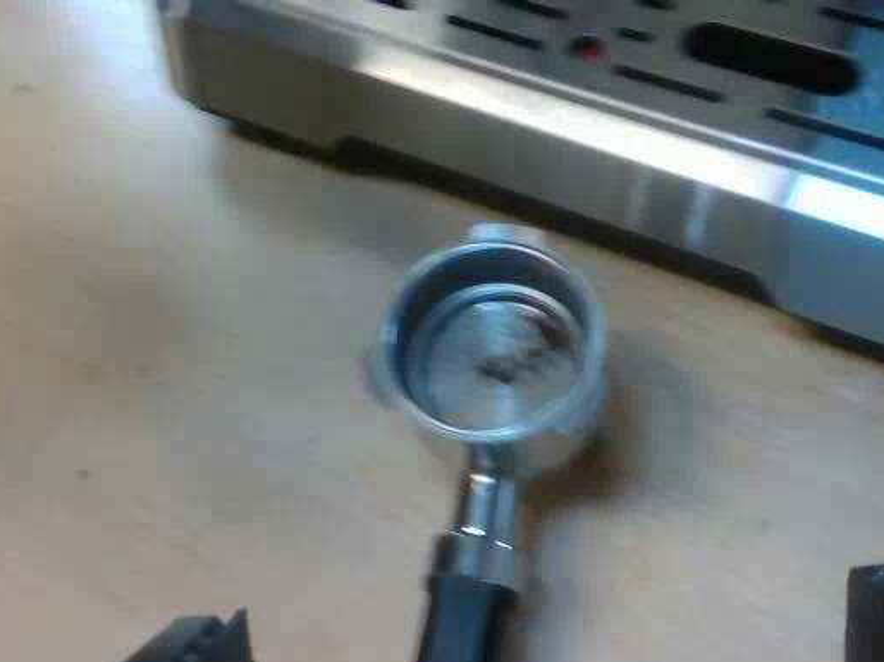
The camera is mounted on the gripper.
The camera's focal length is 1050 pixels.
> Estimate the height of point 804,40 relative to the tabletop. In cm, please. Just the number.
5.7
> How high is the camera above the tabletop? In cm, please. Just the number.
28.7
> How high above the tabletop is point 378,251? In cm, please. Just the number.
0.0
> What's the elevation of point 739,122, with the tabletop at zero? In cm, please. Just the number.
5.7
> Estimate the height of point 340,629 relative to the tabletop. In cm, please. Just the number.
0.0
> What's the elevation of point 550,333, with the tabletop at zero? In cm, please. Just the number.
4.9
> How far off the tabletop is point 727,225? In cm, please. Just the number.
4.1
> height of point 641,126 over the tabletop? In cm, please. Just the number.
5.5
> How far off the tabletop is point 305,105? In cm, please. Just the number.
3.3
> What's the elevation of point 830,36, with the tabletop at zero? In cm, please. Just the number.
5.7
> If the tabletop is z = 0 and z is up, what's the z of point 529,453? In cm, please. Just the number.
4.9
